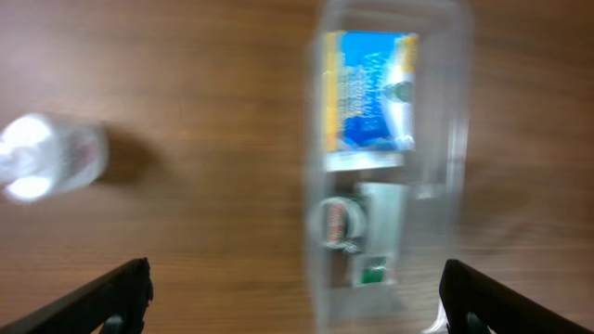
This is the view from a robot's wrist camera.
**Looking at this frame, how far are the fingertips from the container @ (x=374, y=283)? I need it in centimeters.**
29.4 cm

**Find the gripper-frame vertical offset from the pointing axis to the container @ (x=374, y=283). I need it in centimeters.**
20.7 cm down

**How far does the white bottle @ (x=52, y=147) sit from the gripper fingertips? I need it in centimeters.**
22.4 cm

